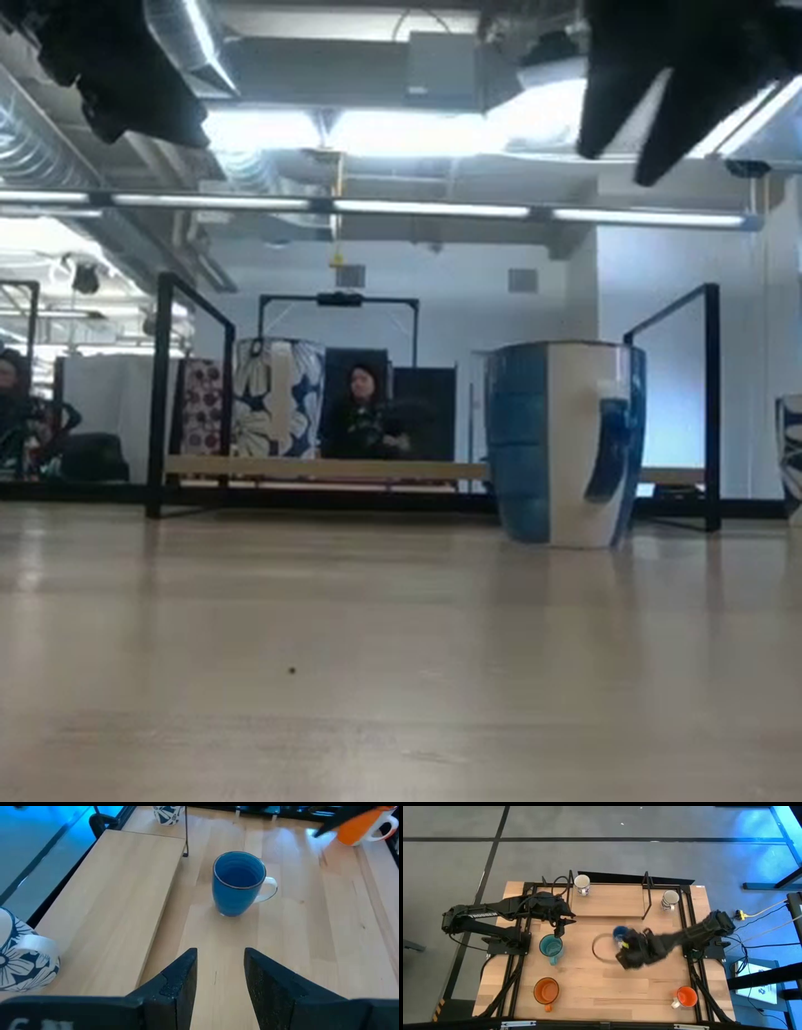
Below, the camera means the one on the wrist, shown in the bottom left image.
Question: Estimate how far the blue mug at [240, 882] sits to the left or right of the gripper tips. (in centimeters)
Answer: 6.1cm to the right

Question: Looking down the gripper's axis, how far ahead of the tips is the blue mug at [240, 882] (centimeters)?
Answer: 28.1cm

